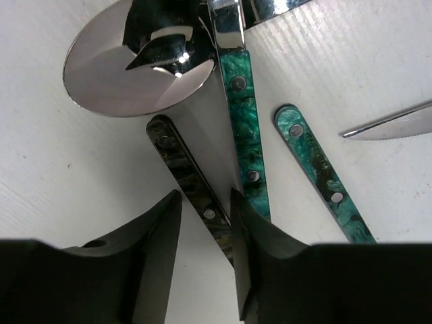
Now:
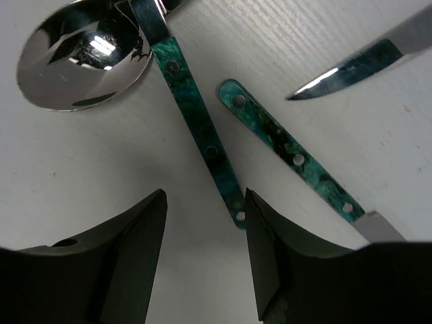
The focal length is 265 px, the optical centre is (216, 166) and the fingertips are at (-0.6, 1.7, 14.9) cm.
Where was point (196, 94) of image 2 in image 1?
[255, 116]
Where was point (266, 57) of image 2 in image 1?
[333, 89]
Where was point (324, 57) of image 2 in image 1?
[392, 99]
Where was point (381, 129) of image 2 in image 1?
[422, 180]
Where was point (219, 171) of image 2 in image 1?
[254, 196]
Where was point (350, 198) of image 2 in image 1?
[372, 239]
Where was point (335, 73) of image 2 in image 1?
[400, 119]
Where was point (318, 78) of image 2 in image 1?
[379, 120]
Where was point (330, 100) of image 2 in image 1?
[383, 143]
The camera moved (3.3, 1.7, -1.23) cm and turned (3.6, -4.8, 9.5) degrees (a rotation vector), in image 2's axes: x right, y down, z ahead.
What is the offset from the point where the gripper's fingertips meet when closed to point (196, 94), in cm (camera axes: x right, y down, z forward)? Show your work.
Same point in image 1: (255, 116)
Lens distortion: small
With the camera's turn undone = (255, 116) rotated by (-3.6, 4.8, -9.5) degrees = (270, 125)
Disparity in x = 270 - 196 = 74 px
Pixels from centre = 270 - 216 = 54 px
Depth = (focal length × move right - pixels from centre × move ahead) / disparity = (265 × 3.3 - 54 × (-1.23)) / 74 = (874.5 - (-66.42)) / 74 = 940.92 / 74 = 12.7 cm
Right of the camera = (x - centre x) × depth / focal length = (196 - 216) × 12.7 / 265 = -1.0 cm
Down from the camera = (y - centre y) × depth / focal length = (94 - 166) × 12.7 / 265 = -3.5 cm
From the fingertips = (right, down, depth) - fingertips = (-1.0, -3.5, 12.7) - (-0.6, 1.7, 14.9) = (-0.4, -5.2, -2.2) cm
Would the fingertips close on that exact spot? no
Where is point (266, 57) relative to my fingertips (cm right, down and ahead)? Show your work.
Same point in image 1: (333, 89)
Lens distortion: small
With the camera's turn undone = (333, 89) rotated by (-3.6, 4.8, -9.5) degrees = (344, 84)
Disparity in x = 344 - 266 = 78 px
Pixels from centre = 344 - 216 = 128 px
Depth = (focal length × move right - pixels from centre × move ahead) / disparity = (265 × 3.3 - 128 × (-1.23)) / 78 = (874.5 - (-157.44)) / 78 = 1031.94 / 78 = 13.2 cm
Right of the camera = (x - centre x) × depth / focal length = (266 - 216) × 13.2 / 265 = 2.5 cm
Down from the camera = (y - centre y) × depth / focal length = (57 - 166) × 13.2 / 265 = -5.4 cm
From the fingertips = (right, down, depth) - fingertips = (2.5, -5.4, 13.2) - (-0.6, 1.7, 14.9) = (3.1, -7.1, -1.7) cm
Would the fingertips close on that exact spot? no
